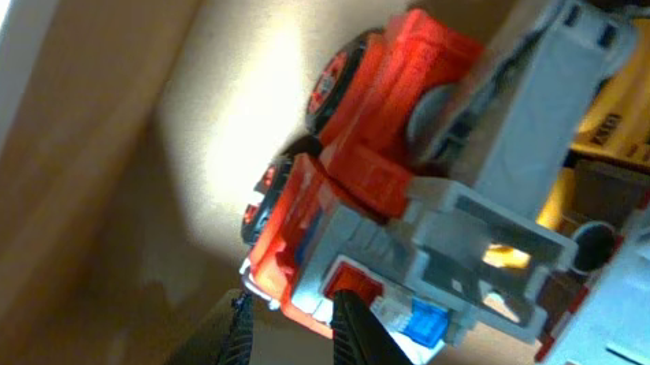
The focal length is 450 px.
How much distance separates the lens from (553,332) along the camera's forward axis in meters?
0.11

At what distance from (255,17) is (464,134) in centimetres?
8.5

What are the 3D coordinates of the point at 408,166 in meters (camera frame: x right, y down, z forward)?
(0.020, -0.004, 0.112)

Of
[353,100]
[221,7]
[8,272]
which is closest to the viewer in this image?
[8,272]

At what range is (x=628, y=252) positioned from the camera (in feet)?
0.35

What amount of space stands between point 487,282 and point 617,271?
3.6 centimetres

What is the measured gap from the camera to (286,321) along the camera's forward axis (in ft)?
0.58

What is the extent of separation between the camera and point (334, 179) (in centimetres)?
11.7

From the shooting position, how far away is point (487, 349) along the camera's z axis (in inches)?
7.43

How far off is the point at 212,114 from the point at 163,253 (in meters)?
0.06

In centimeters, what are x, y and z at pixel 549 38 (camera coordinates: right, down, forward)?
(4.3, -2.8, 8.7)

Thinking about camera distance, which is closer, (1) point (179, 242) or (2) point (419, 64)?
(2) point (419, 64)

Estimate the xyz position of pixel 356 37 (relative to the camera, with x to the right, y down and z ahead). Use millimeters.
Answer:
(11, -50, 152)

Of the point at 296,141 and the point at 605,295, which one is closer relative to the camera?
the point at 605,295

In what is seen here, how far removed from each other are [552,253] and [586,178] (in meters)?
0.05

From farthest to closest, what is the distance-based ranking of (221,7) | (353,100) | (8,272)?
(221,7) → (353,100) → (8,272)

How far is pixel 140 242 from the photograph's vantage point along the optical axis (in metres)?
0.16

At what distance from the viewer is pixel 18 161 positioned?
0.07 metres

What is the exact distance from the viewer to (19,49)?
0.195 ft

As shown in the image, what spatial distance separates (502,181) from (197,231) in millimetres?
113

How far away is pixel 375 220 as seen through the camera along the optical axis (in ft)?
0.34

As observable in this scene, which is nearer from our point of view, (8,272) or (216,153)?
(8,272)

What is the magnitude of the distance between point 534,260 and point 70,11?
0.10 metres
